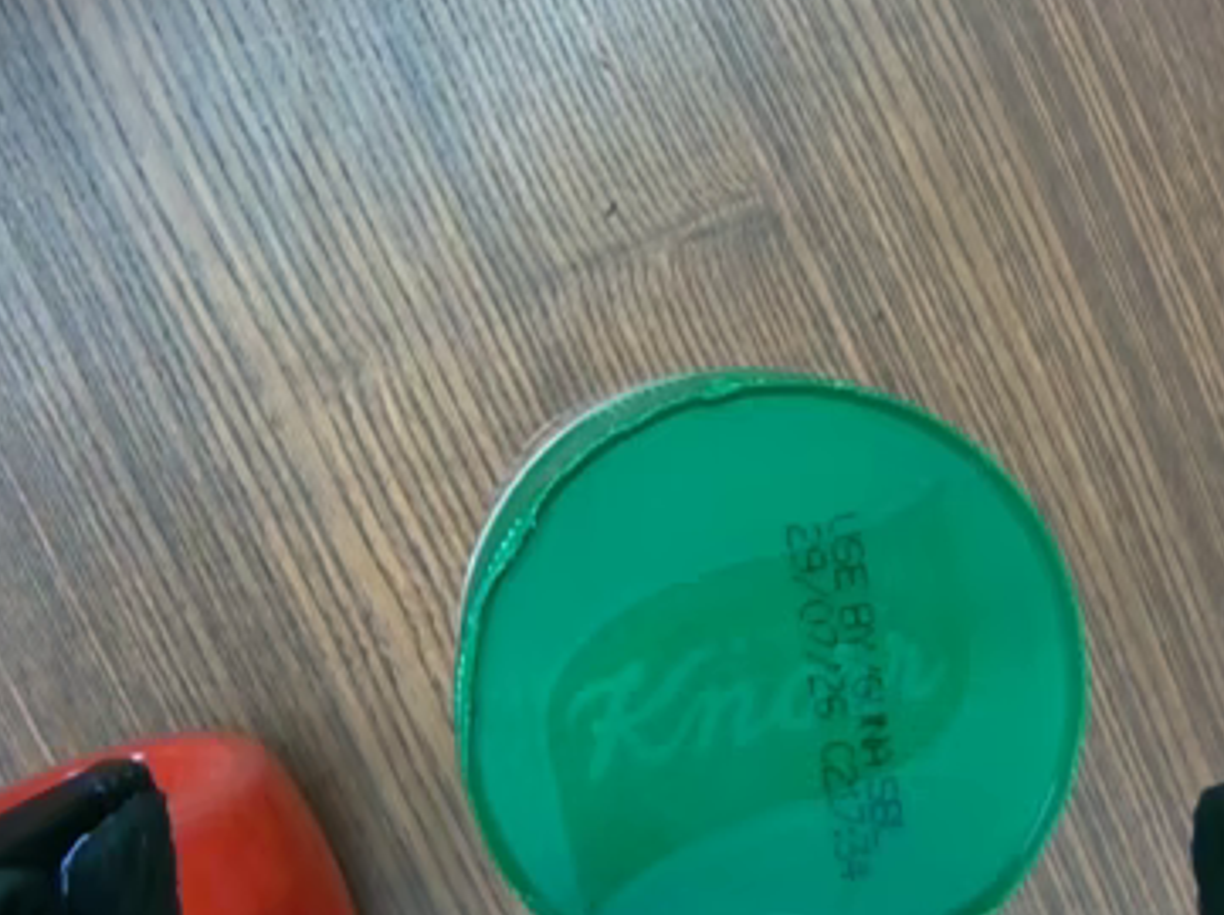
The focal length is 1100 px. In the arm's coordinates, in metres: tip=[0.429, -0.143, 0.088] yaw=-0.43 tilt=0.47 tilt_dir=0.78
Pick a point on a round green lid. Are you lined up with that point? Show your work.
Round green lid: pixel (778, 693)
Where the gripper would land: (663, 767)
Error right in the picture ≈ 0.011 m
Error up in the picture ≈ 0.006 m
Picture right, in the arm's axes = (cos(yaw), sin(yaw)) = (cos(-0.43), sin(-0.43)) = (0.909, -0.417)
Picture up, in the arm's axes = (-sin(yaw), cos(yaw)) = (0.417, 0.909)
Move = error right × picture right + error up × picture up = 0.011 × (0.909, -0.417) + 0.006 × (0.417, 0.909) = (0.013, 0.001) m
New position = tip + move = (0.429, -0.143) + (0.013, 0.001) = (0.442, -0.142) m
Distance to move = √(0.013² + 0.001²) = 0.013 m
Lined up (within 0.02 m)? 0.013 < 0.02, so yes
